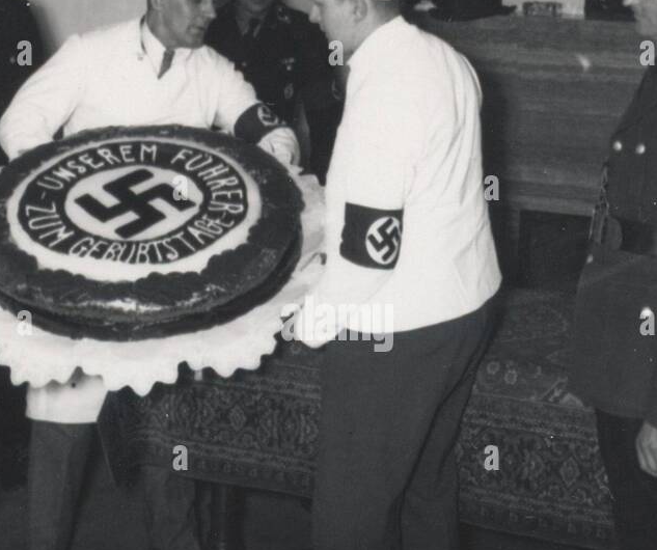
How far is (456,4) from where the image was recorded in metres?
6.69

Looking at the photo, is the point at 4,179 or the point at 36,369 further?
the point at 4,179

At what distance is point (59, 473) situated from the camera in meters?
3.83

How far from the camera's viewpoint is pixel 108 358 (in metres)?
2.96

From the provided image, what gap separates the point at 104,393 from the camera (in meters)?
3.79

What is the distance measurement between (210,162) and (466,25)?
3.39 m

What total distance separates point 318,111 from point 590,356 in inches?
112

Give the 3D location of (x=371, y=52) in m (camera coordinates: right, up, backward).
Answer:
(0.09, 0.44, -3.15)

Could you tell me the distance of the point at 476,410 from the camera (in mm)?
3614

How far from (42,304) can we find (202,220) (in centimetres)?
41

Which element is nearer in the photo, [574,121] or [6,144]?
[6,144]

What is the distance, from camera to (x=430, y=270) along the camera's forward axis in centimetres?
320

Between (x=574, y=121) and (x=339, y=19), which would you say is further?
(x=574, y=121)

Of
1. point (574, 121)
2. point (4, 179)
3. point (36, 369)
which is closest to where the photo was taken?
point (36, 369)

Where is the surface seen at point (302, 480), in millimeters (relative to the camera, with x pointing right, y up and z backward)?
(-63, -501, -3771)

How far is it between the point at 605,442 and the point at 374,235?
663 millimetres

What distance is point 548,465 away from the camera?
11.7 feet

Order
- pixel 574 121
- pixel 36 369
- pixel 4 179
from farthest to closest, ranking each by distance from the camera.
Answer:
pixel 574 121 > pixel 4 179 > pixel 36 369

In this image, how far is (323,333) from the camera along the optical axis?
10.3 feet

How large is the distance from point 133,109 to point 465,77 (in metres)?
1.00

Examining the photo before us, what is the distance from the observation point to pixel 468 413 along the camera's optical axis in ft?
11.9

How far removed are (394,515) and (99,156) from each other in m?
1.04

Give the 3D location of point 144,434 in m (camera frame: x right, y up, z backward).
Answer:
(-0.46, -0.40, -3.92)
